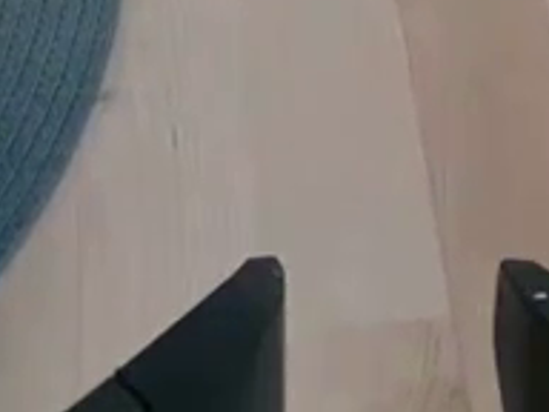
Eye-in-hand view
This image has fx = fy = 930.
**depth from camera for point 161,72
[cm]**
25.4 centimeters.

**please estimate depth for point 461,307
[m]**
0.236 meters.

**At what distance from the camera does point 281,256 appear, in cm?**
23.6 centimeters.

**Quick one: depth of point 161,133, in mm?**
246 millimeters.

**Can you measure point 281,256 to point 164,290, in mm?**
31 millimeters.

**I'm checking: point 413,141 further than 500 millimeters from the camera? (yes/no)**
No.

